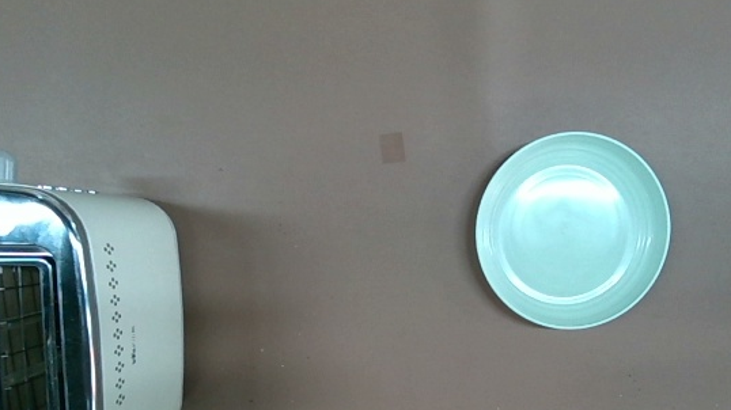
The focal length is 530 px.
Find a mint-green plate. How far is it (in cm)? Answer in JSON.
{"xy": [574, 223], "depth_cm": 54.5}
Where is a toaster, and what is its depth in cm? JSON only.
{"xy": [72, 297], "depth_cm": 36.6}
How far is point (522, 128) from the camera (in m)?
0.54
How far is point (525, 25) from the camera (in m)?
0.53
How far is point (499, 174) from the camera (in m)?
0.52
